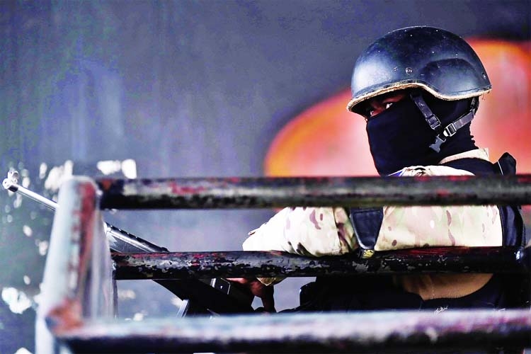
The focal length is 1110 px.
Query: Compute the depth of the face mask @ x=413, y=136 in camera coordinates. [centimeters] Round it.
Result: 226
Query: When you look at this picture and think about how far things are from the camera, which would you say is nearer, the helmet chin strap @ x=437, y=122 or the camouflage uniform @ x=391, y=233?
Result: camouflage uniform
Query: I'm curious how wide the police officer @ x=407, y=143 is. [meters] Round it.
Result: 0.46
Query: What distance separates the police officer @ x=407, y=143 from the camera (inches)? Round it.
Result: 89
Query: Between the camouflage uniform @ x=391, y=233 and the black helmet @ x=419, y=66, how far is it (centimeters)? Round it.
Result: 48
